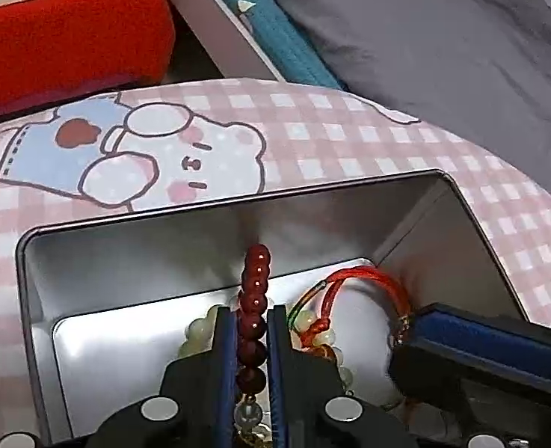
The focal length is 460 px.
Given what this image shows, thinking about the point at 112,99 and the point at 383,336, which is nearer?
the point at 383,336

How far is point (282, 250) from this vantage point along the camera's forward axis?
0.17 meters

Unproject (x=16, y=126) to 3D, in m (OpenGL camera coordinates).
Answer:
(-0.126, 0.047, -0.197)

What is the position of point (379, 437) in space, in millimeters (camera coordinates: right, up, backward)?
(18, -37, -73)

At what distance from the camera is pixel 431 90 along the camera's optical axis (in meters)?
0.69

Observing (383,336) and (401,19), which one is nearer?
(383,336)

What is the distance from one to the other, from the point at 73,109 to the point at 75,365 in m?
0.13

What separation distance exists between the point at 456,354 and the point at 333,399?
3.6 cm

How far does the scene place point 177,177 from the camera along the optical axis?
7.96 inches

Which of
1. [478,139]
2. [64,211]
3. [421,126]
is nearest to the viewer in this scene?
[64,211]

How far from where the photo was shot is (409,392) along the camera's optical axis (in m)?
0.11

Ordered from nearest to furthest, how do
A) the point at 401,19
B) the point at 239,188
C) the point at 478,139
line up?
the point at 239,188 < the point at 478,139 < the point at 401,19

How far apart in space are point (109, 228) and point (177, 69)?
1.19m

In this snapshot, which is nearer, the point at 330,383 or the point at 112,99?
the point at 330,383

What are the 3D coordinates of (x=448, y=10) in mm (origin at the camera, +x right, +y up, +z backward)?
(374, 447, -858)

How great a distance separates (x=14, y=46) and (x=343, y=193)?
93.8 cm

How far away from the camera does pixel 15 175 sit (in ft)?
0.59

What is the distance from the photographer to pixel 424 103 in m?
0.67

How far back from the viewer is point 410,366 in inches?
4.20

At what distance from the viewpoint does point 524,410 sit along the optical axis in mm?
88

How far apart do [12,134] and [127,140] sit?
58 millimetres

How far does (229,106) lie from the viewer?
0.24 metres

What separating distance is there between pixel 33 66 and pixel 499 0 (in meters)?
1.15
